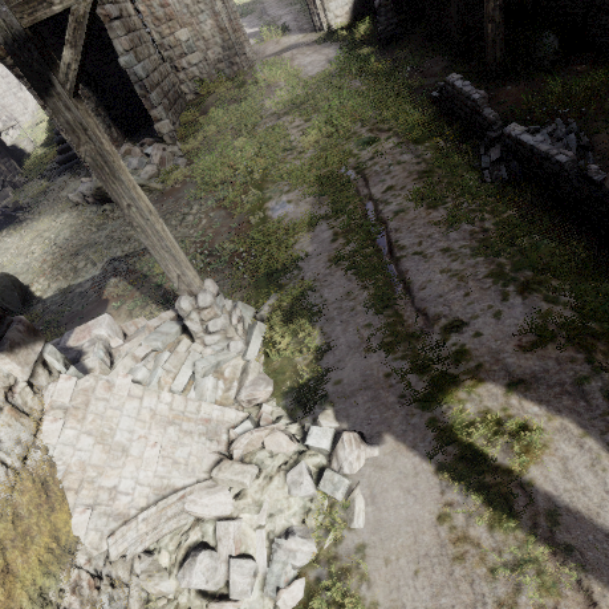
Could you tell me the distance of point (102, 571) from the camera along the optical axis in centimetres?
424

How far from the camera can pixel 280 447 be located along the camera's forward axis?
4.98m

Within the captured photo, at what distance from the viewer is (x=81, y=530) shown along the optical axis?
4.18 metres

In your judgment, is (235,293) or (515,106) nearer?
(235,293)

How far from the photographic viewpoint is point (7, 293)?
11612 mm

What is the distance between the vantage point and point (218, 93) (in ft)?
63.6

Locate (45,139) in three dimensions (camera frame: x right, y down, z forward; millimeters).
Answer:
(-18640, -11775, 33788)

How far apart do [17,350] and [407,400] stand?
4.25 m

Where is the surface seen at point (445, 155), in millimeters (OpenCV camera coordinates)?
(2958, -3059, 8920)

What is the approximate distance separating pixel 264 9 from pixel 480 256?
28.4m

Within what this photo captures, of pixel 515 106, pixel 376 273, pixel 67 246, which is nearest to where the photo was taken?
pixel 376 273

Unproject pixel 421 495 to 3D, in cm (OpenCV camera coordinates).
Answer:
(119, 195, 409)

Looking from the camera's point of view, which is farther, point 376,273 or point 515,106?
point 515,106

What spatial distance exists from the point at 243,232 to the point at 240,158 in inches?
170

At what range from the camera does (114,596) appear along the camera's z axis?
422 centimetres

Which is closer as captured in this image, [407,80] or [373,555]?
[373,555]

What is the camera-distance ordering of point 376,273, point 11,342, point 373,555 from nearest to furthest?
point 373,555
point 11,342
point 376,273

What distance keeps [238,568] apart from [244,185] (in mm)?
9565

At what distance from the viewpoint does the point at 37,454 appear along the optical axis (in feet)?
13.9

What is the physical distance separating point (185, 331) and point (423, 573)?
5260mm

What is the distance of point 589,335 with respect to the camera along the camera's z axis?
15.4 feet

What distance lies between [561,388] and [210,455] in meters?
4.14

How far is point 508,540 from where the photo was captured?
3.51 m
